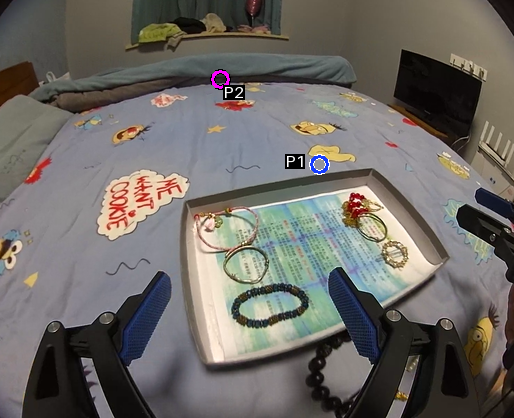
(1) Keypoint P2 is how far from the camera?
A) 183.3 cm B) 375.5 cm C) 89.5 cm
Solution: C
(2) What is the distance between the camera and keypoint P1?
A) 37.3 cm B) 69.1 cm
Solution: A
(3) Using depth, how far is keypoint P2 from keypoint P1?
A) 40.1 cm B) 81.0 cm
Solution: B
